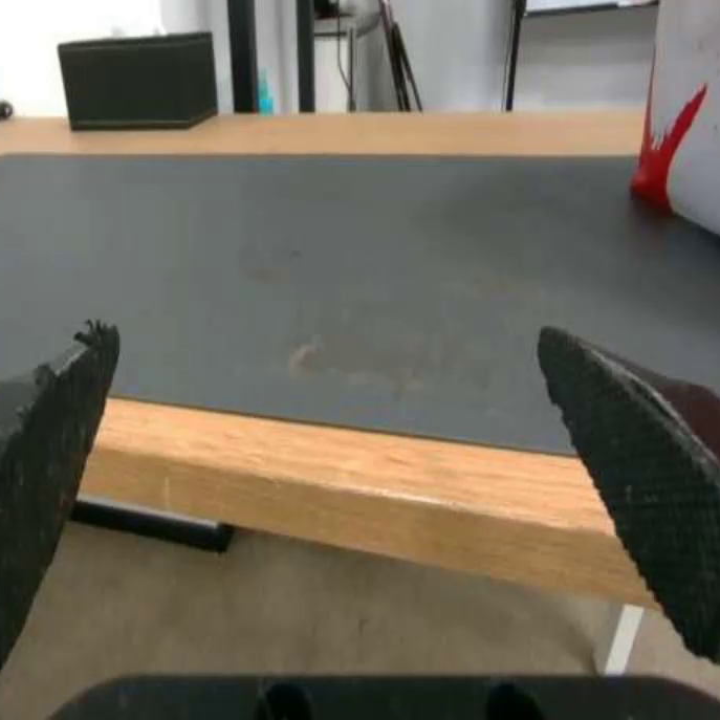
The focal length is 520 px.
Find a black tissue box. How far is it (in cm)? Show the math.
Location: (148, 82)
Endpoints: (64, 89), (214, 79)
Span in pixels = √((214 - 64)² + (89 - 79)²) = 150 px
Actual span ≈ 22.2 cm
Distance = focal length × actual span / span in pixels = 520 × 22.2 / 150 = 77.0 cm
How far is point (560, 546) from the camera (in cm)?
20.0
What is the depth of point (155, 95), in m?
0.736
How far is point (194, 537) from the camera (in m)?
1.253
